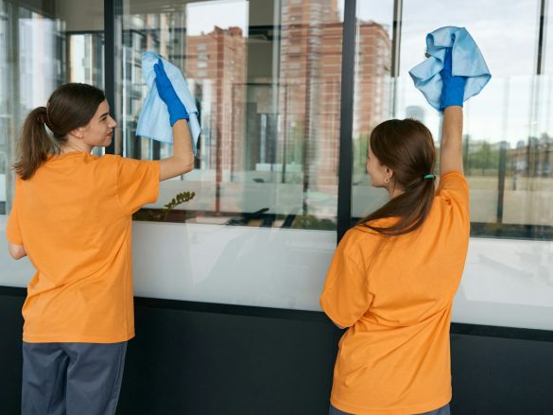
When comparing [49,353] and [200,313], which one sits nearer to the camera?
[49,353]

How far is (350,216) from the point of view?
183 centimetres

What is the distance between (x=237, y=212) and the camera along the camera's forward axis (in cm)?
524

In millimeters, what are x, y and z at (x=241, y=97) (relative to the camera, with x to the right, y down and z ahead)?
(-396, -1238, 6430)

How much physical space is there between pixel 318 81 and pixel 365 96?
109 cm

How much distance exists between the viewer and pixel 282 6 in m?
6.03

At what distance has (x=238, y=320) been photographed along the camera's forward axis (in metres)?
1.93

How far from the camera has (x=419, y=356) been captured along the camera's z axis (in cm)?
129

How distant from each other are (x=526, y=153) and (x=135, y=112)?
13.1ft

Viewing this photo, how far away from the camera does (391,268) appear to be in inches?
48.7

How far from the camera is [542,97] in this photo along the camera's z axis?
5.00 meters

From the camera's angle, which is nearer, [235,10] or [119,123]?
[119,123]

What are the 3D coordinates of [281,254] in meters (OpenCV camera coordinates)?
(0.02, 0.16, 1.94)

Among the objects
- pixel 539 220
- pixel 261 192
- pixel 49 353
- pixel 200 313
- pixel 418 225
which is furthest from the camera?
pixel 261 192

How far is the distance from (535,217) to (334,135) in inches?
67.4

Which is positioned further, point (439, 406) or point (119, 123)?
point (119, 123)

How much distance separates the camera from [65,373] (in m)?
1.63

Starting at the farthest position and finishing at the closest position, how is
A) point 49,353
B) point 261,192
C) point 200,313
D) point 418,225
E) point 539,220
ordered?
point 261,192, point 539,220, point 200,313, point 49,353, point 418,225

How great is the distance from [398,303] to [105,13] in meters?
1.47

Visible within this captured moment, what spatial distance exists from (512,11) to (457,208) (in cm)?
443

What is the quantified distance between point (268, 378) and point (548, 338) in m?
0.89

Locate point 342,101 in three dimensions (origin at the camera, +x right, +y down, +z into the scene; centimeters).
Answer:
(21, -34, 182)

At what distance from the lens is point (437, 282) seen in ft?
4.12
